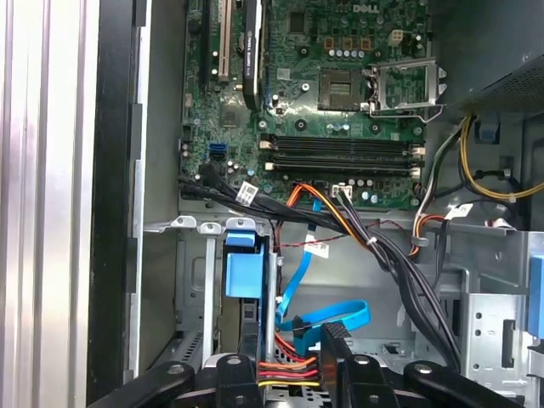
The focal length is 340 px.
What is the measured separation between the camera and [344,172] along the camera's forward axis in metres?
0.33

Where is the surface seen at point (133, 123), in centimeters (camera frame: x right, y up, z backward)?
(-7.7, 4.8, -19.0)

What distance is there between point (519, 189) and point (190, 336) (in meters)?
0.36

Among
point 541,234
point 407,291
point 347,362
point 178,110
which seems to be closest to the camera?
point 347,362

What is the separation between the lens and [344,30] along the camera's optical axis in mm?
339

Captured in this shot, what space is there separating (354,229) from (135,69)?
20.1 centimetres

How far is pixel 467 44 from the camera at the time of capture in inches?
11.04

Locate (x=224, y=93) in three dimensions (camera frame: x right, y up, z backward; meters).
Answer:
(-0.046, 0.115, -0.341)

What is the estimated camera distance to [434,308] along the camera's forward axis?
24.7 centimetres

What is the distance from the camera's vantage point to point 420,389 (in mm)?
103

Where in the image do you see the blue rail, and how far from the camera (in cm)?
(242, 272), 20.2 cm

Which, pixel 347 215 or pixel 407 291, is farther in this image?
pixel 347 215

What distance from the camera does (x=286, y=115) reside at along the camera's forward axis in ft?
1.12

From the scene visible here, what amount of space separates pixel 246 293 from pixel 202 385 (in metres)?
0.10

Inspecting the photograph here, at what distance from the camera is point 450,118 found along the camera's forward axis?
0.34m

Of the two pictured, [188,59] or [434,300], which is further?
[188,59]

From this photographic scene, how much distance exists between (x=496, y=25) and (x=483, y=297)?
0.20 m

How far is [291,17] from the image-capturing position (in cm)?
34.0
